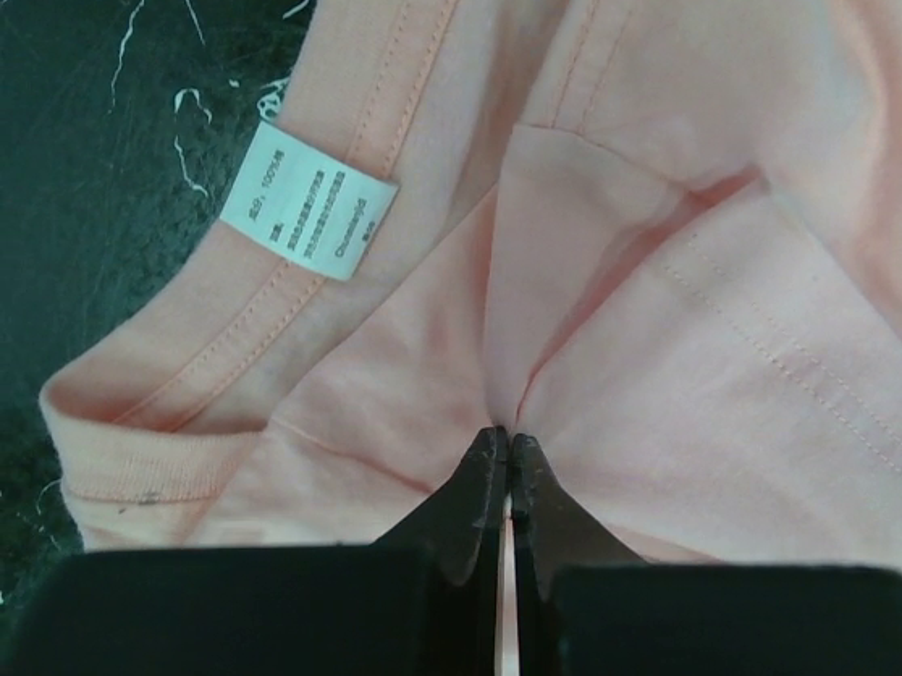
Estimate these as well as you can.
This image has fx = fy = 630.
Does the right half of the photo contain more or less of the cloth at pixel 705,238 than the left half?
more
If you read the photo like a line of Hebrew text, does the cloth at pixel 705,238 come before or after the middle?
before
